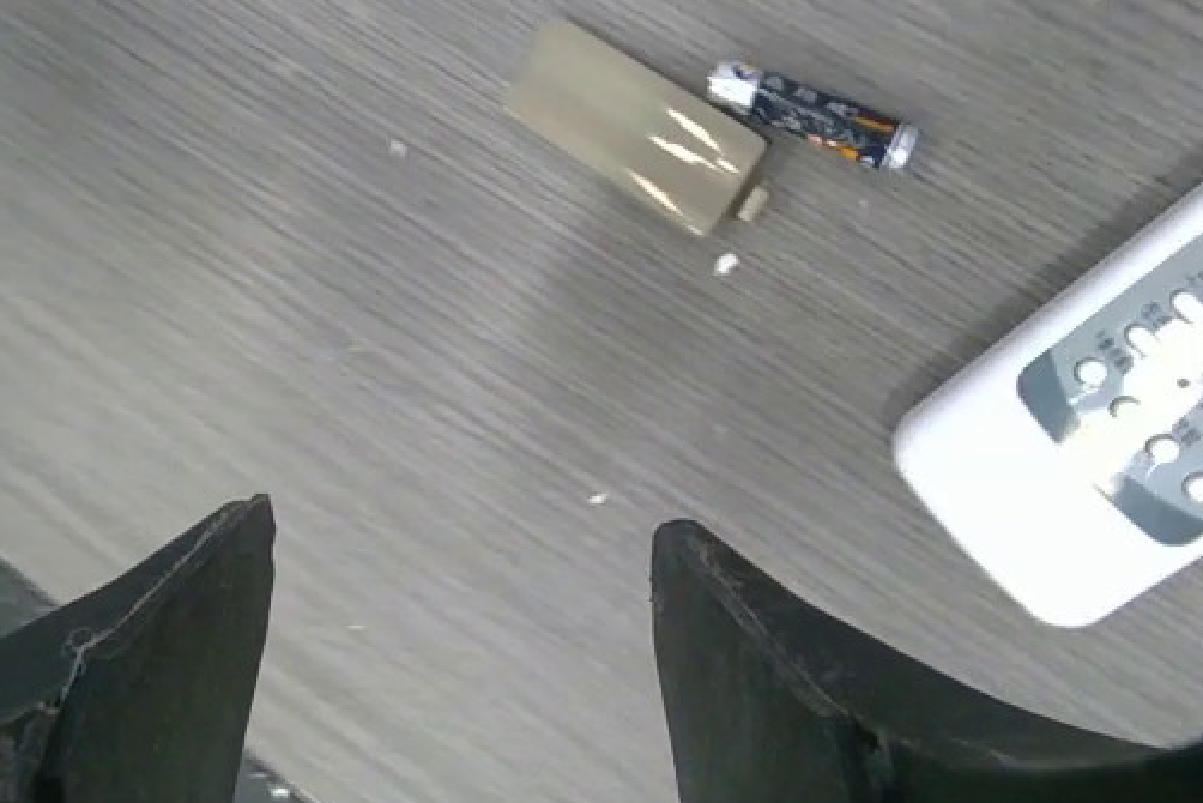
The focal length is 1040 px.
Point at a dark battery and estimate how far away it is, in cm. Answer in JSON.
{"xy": [811, 109], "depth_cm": 20.4}
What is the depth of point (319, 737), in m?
0.291
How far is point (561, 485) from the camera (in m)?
0.250
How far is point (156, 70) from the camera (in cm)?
26.1
